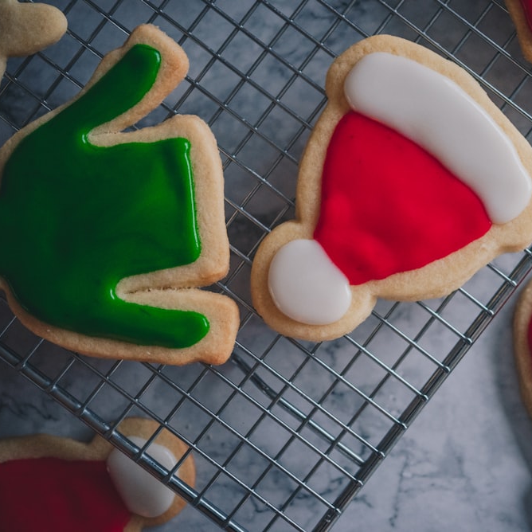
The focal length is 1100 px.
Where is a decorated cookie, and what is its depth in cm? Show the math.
Position in the image: (397, 193)
Opposite edges: (277, 330), (483, 91)
Apparent size = √((483 − 277)² + (330 − 91)²) = 316 px
Actual size ≈ 8.3 cm
Depth = focal length × actual size ÷ apparent size = 1100 × 8.3 ÷ 316 = 28.9 cm
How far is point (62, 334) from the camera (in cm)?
29.2
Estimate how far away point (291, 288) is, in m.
0.29
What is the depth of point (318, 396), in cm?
33.0
